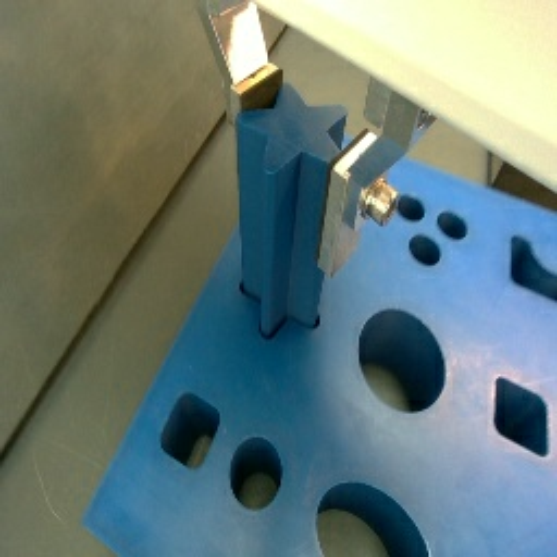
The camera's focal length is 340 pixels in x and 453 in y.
1. Measure how far point (203, 92) and point (529, 29) are from each other. I need it in millimeters.
291 millimetres
2. Quick one: depth of point (72, 514) (millimeters)?
184 millimetres
3. If I'm looking through this camera, how far away is point (90, 462) (millimeters)?
196 millimetres
4. Which lies at the greater depth: point (103, 268) or point (336, 75)?
Point (336, 75)
5. How far off is point (427, 231) from whoever took this picture (millimeters)?
209 millimetres
6. distance from camera to point (203, 92) (millimeters)?
315 millimetres
7. What distance is point (529, 29) from the camera at (millimeters)?
65 millimetres
